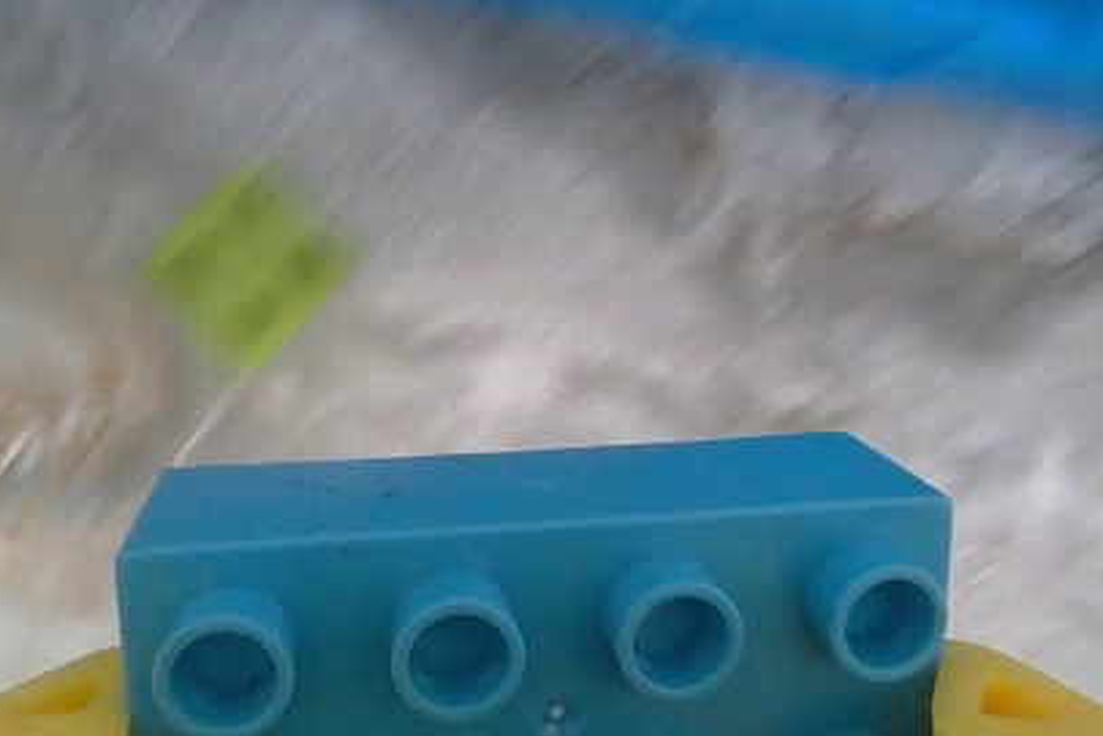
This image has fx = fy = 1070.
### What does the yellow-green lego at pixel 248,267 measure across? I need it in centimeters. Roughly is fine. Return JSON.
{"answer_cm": 3}

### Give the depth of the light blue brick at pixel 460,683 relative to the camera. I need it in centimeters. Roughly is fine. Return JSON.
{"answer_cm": 8}

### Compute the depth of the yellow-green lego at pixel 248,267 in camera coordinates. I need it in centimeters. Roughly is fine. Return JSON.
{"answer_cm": 22}

